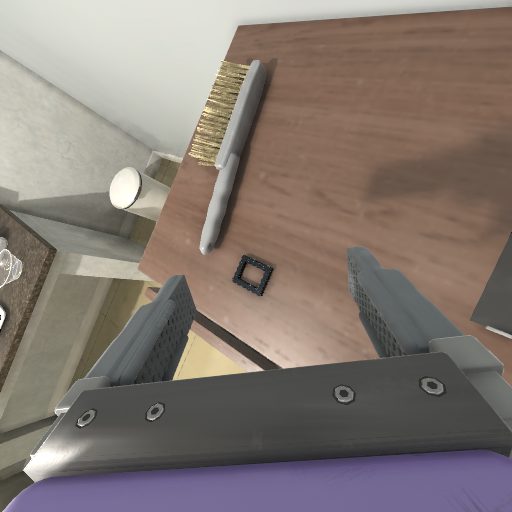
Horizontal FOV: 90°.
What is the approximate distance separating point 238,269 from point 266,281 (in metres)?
0.04

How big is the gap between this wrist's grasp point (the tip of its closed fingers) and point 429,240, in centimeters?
20.2

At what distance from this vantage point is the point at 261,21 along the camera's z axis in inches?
15.83

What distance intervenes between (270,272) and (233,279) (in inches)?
2.16

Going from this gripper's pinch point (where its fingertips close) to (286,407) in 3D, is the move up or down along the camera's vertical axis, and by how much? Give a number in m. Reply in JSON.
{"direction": "down", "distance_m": 0.017}

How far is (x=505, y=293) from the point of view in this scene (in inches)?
8.85

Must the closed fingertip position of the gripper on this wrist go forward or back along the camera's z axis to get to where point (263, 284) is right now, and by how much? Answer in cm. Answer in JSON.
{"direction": "forward", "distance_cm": 17.2}

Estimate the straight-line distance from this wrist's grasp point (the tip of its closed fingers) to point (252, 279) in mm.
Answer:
190

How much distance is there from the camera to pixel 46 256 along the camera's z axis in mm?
962

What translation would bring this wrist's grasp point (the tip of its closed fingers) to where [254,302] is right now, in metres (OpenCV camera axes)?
(-0.008, 0.046, 0.182)

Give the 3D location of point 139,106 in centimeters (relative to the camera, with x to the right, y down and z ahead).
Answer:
(-47.6, -61.1, 104.0)

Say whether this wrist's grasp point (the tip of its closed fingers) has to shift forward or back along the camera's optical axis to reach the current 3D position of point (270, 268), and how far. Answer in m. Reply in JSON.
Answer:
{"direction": "forward", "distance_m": 0.171}

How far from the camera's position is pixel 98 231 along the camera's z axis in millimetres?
1719

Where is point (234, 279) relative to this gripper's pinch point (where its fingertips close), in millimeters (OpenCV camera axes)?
(-35, 16, 192)

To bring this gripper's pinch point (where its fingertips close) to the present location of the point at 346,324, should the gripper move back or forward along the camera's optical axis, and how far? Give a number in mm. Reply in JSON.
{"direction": "forward", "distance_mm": 128}

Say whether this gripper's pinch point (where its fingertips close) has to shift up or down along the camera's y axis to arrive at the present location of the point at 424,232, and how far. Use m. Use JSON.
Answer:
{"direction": "up", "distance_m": 0.040}

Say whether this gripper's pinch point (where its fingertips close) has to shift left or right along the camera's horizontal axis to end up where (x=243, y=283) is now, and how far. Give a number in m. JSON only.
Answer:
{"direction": "left", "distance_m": 0.023}

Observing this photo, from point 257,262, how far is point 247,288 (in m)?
0.04

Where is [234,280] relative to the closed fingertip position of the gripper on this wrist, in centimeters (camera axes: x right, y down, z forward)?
(-3.5, 1.8, 19.2)

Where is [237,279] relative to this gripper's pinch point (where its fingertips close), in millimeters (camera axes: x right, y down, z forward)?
(-31, 16, 190)
